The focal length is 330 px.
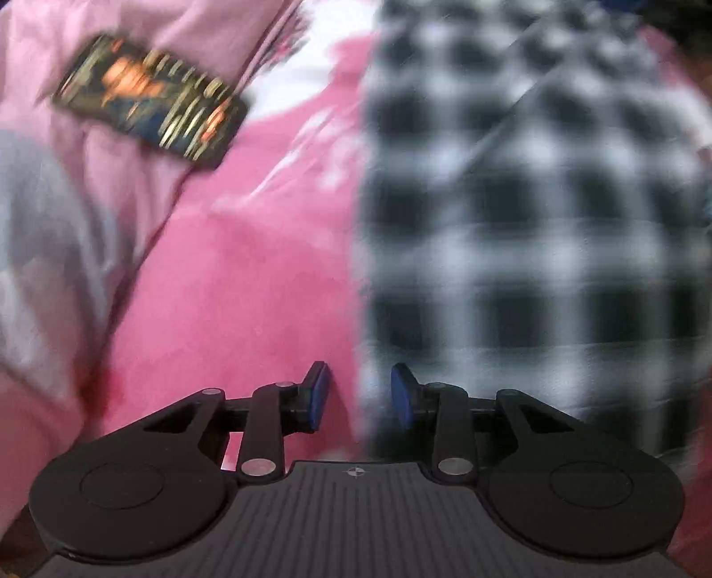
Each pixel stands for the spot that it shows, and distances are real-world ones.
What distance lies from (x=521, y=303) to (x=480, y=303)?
2.1 cm

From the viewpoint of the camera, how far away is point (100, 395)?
215 millimetres

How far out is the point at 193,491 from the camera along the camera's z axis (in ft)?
0.155

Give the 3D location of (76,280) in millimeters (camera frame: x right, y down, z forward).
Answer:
(-189, -8, 166)

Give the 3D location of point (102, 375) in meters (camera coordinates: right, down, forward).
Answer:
(-0.212, 0.069, 0.212)

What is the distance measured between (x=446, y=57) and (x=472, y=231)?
0.136 m

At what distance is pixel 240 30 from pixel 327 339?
264 millimetres

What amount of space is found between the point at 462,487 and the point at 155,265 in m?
0.244

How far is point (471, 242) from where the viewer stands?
160 millimetres

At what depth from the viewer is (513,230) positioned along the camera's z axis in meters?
0.155

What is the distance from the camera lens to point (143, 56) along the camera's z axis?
0.168m

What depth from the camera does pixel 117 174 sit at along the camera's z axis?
18.0 centimetres

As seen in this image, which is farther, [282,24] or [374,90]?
[282,24]

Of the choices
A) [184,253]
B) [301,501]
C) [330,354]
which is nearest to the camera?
[301,501]

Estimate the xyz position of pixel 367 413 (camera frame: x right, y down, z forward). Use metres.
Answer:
(0.006, 0.061, 0.161)

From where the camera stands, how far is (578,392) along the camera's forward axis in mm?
133

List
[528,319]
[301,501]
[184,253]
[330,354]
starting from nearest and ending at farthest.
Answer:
[301,501] → [528,319] → [330,354] → [184,253]

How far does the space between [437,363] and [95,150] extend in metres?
0.259

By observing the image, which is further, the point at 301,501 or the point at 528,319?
the point at 528,319

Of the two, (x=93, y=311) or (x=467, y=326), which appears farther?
(x=93, y=311)

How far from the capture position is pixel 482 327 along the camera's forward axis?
0.500 ft

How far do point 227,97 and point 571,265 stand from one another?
10.44 inches

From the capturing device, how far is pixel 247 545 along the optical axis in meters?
0.038
